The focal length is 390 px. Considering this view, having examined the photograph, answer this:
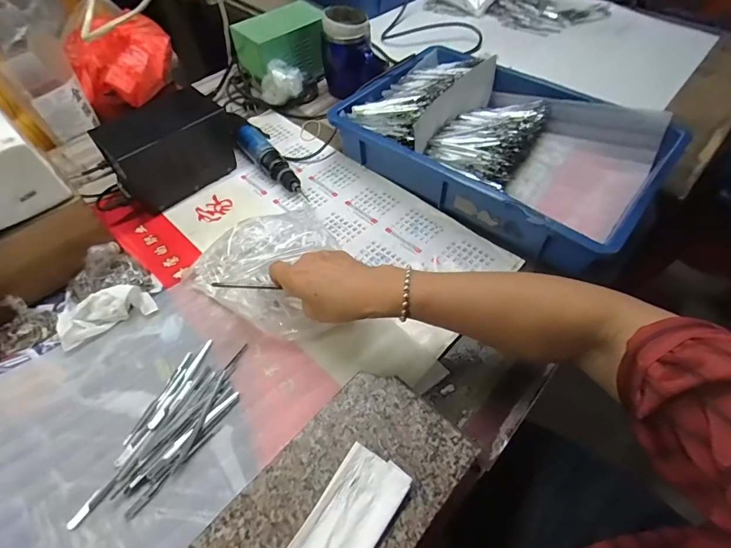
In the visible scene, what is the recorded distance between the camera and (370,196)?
58.9cm

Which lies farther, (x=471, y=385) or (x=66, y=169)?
(x=66, y=169)

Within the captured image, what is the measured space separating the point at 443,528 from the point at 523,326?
1.054ft

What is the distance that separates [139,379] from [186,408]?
7.5 centimetres

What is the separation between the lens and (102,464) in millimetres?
378

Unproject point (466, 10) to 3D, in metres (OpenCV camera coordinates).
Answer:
(0.260, -0.680, 0.998)

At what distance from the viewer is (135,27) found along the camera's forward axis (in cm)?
71.0

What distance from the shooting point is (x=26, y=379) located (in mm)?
422

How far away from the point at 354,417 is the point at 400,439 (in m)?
0.046

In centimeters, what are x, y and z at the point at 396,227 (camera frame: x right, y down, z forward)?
(4.5, -6.6, 55.1)

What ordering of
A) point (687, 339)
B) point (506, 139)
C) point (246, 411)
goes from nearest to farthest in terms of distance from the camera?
point (687, 339) → point (246, 411) → point (506, 139)

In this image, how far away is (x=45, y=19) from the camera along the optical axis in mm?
777

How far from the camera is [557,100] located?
0.619 metres

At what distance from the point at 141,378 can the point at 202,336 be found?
7.5cm

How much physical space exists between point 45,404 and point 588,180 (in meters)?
0.750

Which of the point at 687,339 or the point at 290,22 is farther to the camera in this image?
the point at 290,22

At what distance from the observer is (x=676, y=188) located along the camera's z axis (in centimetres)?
58.9

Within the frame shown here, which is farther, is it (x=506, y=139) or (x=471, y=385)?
(x=506, y=139)

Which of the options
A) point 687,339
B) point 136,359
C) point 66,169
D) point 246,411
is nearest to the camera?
point 687,339

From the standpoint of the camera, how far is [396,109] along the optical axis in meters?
0.581

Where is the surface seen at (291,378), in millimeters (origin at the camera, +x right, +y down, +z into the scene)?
(-80, 114, 419)

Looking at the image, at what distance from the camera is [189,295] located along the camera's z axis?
1.592 ft

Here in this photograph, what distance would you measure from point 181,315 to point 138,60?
52.0 cm
